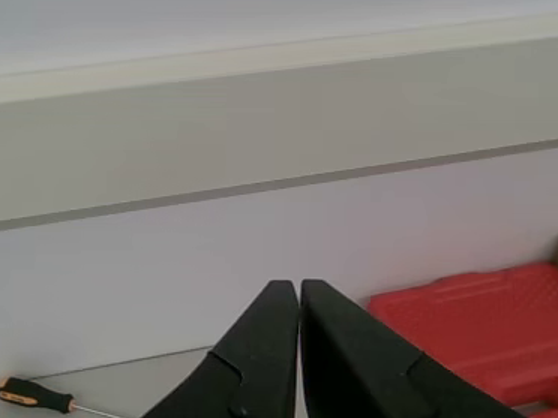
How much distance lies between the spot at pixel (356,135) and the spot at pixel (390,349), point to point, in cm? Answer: 39.3 cm
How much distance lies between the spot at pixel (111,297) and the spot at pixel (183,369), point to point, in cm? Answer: 12.7 cm
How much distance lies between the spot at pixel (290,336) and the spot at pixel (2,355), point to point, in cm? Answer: 55.8 cm
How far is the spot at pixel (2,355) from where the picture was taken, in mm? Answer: 551 mm
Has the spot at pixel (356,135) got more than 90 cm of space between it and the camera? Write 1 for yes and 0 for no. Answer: 0
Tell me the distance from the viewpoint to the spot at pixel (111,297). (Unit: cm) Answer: 54.1 cm
